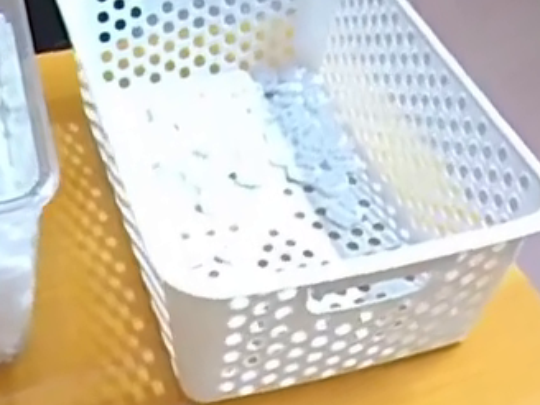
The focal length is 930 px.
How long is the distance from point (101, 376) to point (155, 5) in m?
0.269

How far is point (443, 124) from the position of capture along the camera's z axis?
1.811ft

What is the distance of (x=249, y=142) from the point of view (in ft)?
2.092

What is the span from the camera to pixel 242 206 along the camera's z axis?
595mm

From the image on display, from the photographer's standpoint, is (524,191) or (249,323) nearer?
(249,323)

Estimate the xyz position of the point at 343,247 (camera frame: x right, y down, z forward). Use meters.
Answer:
(0.046, 0.028, 0.579)

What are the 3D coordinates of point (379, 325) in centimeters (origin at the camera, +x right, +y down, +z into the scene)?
(5.7, 6.4, 48.1)

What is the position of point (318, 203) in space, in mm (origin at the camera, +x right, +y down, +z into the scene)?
(31, 1, 602)

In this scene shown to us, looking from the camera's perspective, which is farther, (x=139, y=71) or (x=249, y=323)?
(x=139, y=71)

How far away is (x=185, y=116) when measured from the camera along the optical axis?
25.58 inches

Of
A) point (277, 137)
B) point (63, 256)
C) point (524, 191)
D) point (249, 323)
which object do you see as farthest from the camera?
point (277, 137)

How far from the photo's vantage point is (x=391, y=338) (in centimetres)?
48.9

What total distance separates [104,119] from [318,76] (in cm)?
16.4

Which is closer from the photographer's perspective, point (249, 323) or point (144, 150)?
point (249, 323)

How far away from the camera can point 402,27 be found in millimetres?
589

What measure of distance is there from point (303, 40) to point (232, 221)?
172 mm

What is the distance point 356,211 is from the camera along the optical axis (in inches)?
23.51

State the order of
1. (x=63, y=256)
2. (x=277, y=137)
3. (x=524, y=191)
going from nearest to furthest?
(x=524, y=191), (x=63, y=256), (x=277, y=137)

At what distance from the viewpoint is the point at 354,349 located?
18.91 inches

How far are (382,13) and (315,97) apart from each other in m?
0.094

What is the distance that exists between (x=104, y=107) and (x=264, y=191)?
12.8 centimetres

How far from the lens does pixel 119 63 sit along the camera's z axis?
652mm

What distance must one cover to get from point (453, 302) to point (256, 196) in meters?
0.171
